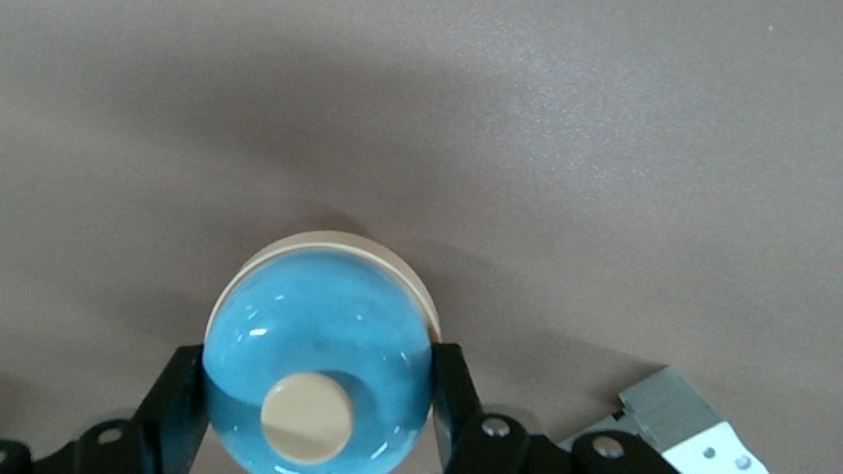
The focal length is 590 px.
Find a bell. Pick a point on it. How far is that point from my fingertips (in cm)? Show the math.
Where the fingertips would meet: at (317, 370), depth ≈ 16.4 cm
Bell: at (318, 373), depth ≈ 12.7 cm
Forward = object depth - fingertip depth = 12.7 - 16.4 = -3.7 cm
Right of the fingertips ≈ 0.3 cm
Down from the fingertips ≈ -1.3 cm
Total distance = √(forward² + right² + down²) = √((-3.7)² + 0.3² + (-1.3)²) = 3.9 cm
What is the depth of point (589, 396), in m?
0.198
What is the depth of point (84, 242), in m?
0.207
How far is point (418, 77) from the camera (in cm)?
19.2
